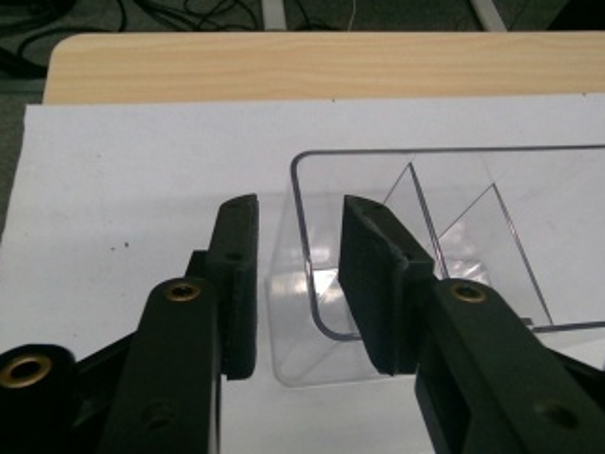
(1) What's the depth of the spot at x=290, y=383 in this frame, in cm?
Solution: 19.2 cm
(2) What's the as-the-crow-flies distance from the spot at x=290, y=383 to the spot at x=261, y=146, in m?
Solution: 0.144 m
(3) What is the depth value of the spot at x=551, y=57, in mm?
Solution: 379 mm
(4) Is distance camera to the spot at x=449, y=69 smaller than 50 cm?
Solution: yes
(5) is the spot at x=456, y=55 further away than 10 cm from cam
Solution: yes
